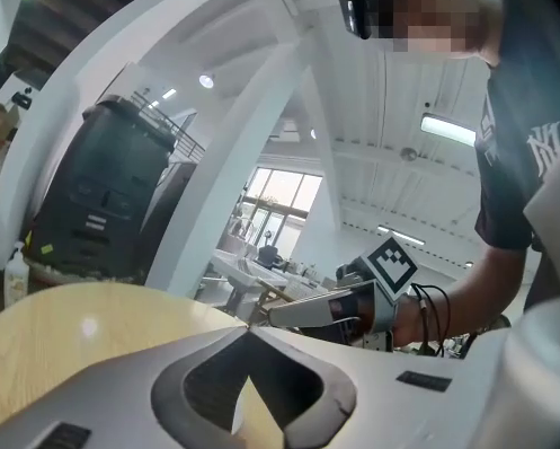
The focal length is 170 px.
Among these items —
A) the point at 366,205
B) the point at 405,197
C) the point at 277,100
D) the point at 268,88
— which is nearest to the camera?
the point at 268,88

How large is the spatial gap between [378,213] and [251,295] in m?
3.845

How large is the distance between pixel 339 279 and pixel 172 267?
2.521 ft

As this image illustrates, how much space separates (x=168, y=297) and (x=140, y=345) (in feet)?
0.664

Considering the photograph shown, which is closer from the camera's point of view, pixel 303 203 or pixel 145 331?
pixel 145 331

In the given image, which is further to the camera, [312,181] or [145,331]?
[312,181]

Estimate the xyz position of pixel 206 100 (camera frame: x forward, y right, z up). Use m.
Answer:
(5.212, -2.516, 4.657)

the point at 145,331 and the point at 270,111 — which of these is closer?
the point at 145,331

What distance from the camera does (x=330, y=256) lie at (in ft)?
16.948

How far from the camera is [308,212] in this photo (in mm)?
5537

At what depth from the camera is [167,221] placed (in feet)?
3.353

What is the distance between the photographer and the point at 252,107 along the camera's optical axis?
872mm

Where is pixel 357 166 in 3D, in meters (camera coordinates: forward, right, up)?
(2.759, 1.317, 0.978)

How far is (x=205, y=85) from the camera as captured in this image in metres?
4.366

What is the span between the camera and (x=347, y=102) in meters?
1.745

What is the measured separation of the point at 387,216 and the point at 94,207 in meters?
4.580

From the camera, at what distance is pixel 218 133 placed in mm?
913

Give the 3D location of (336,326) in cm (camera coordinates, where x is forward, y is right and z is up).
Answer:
(17.3, 6.7, -11.4)

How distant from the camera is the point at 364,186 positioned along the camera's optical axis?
10.601ft

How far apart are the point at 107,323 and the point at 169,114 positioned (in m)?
7.191

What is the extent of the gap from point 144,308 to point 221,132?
972 mm

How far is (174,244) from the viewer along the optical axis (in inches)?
29.29

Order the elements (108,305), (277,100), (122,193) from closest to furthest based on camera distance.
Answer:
(108,305)
(122,193)
(277,100)
